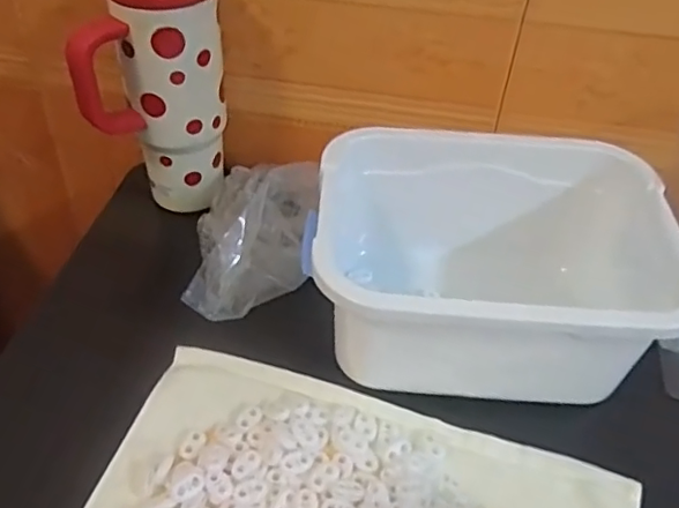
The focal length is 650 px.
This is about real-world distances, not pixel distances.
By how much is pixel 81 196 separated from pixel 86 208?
0.61 inches

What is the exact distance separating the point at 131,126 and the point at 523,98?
0.342 meters

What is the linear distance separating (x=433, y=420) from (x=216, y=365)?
0.549ft

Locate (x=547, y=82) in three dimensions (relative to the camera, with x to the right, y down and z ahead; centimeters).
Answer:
(18.0, -14.9, 56.4)

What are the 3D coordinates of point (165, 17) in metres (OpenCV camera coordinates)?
(-0.133, -0.180, 0.485)

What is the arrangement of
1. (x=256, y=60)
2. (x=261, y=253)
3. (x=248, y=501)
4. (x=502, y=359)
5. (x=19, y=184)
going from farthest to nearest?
(x=19, y=184) > (x=256, y=60) > (x=261, y=253) > (x=502, y=359) > (x=248, y=501)

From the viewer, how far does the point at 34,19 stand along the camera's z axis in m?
0.623

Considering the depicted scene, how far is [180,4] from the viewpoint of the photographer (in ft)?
1.654

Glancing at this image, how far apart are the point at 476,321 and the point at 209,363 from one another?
0.209m

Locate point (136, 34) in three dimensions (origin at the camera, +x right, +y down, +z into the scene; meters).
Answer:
(-0.155, -0.168, 0.487)

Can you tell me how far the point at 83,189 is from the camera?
2.447 ft

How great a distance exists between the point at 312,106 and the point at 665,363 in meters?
0.379

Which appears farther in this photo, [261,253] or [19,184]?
[19,184]

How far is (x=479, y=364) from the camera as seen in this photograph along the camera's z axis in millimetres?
485

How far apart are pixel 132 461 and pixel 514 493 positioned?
254 millimetres

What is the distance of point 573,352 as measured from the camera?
0.480m

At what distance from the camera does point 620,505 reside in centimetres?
43.0

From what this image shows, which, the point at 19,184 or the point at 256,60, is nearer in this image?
the point at 256,60

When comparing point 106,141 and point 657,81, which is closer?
point 657,81

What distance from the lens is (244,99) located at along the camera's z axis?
2.083 ft

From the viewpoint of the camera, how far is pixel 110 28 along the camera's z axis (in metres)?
0.488

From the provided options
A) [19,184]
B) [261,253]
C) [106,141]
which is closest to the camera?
[261,253]

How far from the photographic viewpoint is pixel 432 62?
0.571m
